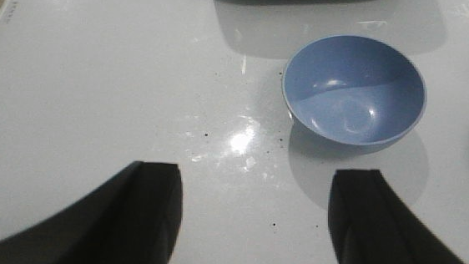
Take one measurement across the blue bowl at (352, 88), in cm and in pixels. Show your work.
Real span ≈ 13.3 cm
Opposite edges: (283, 81), (425, 100)
Apparent span = √((425 − 283)² + (100 − 81)²) = 143 px
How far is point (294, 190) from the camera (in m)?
0.388
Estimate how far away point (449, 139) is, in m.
0.416
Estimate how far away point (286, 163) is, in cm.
40.5
